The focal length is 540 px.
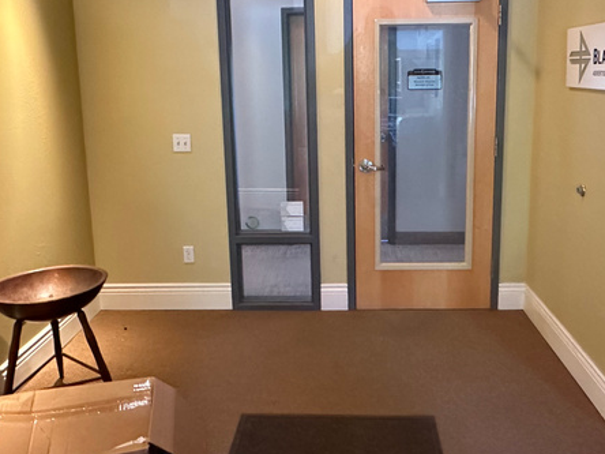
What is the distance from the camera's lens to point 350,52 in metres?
3.20

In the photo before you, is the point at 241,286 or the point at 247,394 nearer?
the point at 247,394

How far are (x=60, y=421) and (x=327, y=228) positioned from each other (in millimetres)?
1896

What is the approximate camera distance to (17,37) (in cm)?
273

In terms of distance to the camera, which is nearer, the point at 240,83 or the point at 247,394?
the point at 247,394

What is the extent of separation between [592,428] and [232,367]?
5.76ft

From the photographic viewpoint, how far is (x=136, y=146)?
3.50 meters

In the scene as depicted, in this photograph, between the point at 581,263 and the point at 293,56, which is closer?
the point at 581,263

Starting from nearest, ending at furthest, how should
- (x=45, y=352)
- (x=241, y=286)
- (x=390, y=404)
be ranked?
(x=390, y=404) < (x=45, y=352) < (x=241, y=286)

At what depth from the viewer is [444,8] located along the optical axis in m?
3.10

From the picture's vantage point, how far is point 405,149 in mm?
3410

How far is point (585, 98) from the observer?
98.6 inches

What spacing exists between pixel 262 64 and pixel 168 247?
4.47 feet

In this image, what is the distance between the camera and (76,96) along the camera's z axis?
3.38m

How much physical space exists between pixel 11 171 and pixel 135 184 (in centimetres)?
90

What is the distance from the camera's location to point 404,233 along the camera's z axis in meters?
3.60

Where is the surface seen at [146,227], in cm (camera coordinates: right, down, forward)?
(-100, -3, 364)

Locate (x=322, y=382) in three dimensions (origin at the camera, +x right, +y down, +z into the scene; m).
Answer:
(0.12, 0.76, 2.86)

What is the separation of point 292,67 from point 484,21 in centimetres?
124

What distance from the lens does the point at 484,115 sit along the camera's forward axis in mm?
3252

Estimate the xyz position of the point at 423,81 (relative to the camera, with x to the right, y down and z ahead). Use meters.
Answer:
(0.77, -0.93, 3.27)

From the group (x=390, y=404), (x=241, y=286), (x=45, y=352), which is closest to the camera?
(x=390, y=404)

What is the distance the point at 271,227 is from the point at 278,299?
493mm
